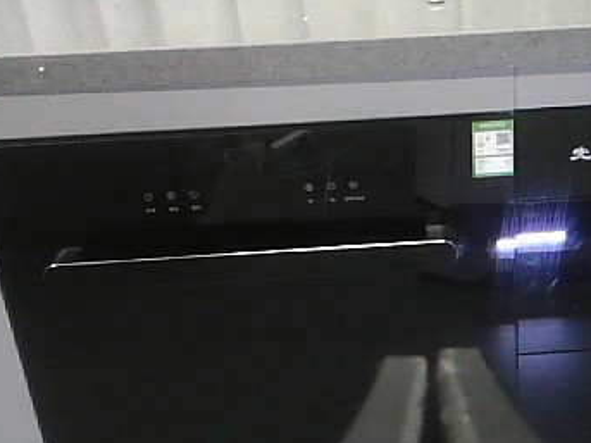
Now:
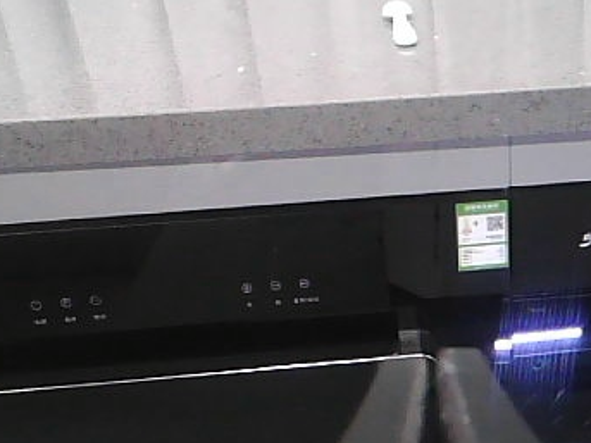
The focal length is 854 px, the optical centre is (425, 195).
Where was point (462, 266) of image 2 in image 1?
[476, 173]
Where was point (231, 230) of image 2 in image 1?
[297, 140]
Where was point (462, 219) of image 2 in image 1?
[477, 135]
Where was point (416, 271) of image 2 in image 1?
[440, 177]
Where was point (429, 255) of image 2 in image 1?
[449, 168]
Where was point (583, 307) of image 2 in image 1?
[571, 211]
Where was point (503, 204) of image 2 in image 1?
[510, 123]
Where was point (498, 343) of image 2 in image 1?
[500, 243]
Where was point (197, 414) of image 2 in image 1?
[267, 289]
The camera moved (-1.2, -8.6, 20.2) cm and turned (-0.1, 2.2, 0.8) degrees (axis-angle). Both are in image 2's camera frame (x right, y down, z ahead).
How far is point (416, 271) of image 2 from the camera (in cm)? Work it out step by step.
Same point in image 1: (440, 177)
Lens distortion: small
With the camera's turn undone = (440, 177) rotated by (0.1, -2.2, -0.8) degrees = (407, 176)
Disparity in y = 176 − 271 = -95 px
Pixels from centre = 176 − 195 = -19 px
Depth = (focal length × move down − pixels from centre × move ahead) ÷ disparity = (854 × (-8.6) − (-19) × 20.2) ÷ (-95) = (-7344.4 − (-383.8)) ÷ (-95) = -6960.6 ÷ (-95) = 73.3 cm
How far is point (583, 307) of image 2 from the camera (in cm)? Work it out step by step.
Same point in image 1: (571, 211)
Lens distortion: small
With the camera's turn undone = (571, 211) rotated by (0.1, -2.2, -0.8) degrees = (538, 208)
Disparity in y = 208 − 307 = -99 px
Pixels from centre = 208 − 195 = 13 px
Depth = (focal length × move down − pixels from centre × move ahead) ÷ disparity = (854 × (-8.6) − 13 × 20.2) ÷ (-99) = (-7344.4 − 262.6) ÷ (-99) = -7607 ÷ (-99) = 76.8 cm
